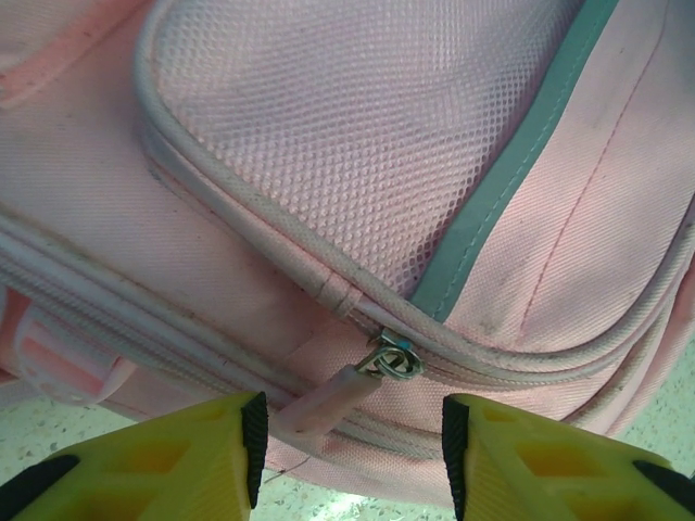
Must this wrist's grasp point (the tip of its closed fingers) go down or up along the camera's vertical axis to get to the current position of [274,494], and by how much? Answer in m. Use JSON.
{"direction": "down", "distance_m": 0.074}

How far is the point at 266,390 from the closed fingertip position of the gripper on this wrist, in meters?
0.024

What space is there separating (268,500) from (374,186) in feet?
0.533

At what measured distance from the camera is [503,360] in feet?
0.333

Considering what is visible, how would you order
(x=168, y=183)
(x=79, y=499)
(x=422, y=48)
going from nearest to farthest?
(x=79, y=499) → (x=168, y=183) → (x=422, y=48)

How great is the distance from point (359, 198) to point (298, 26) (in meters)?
0.049

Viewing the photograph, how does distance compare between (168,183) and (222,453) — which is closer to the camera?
(222,453)

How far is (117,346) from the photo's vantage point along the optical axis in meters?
0.103

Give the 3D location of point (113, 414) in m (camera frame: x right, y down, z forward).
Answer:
(-0.099, 0.066, 0.178)

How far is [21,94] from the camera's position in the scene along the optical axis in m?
0.100

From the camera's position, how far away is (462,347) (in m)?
0.097

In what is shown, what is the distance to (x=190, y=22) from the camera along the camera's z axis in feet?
0.320

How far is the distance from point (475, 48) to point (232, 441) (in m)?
0.122

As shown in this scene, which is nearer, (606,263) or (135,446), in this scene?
(135,446)

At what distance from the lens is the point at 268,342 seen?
4.09 inches

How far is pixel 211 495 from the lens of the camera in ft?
0.202

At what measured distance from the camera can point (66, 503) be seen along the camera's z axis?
0.053 m

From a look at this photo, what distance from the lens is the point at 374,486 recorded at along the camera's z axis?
12.7cm

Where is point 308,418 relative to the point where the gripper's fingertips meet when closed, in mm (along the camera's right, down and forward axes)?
(-10, 3, 6)

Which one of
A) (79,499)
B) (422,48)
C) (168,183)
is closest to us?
(79,499)

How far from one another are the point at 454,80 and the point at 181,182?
0.078 metres

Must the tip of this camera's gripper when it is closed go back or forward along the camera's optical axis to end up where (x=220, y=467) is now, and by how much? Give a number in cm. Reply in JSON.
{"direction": "back", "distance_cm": 2.8}

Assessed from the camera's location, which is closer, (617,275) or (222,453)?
(222,453)

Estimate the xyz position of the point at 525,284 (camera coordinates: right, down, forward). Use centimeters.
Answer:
(4.6, 0.6, 10.9)

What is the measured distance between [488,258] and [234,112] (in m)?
0.070

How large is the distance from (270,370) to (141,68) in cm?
7.4

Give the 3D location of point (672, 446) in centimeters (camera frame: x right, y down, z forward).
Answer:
(21.2, 12.1, 27.2)
